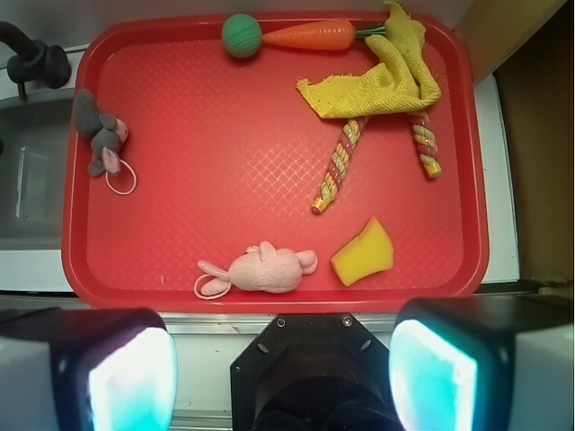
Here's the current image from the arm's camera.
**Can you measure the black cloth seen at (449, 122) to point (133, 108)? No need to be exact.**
black cloth not visible

**How far from the camera would you say the carrot is? No need to be exact.**
0.30 metres

**At which pixel can you see the cloth, and how far away, in m?**
(382, 80), 0.28 metres

**Locate the tray and estimate the distance from the camera (m).**
(225, 135), 0.31 metres

**How much distance lies between point (472, 150) and point (498, 184), point to point? No need to be exact.**
0.05 metres

**Point (276, 187) and point (155, 39): distance? No need to be exact.**
0.22 metres

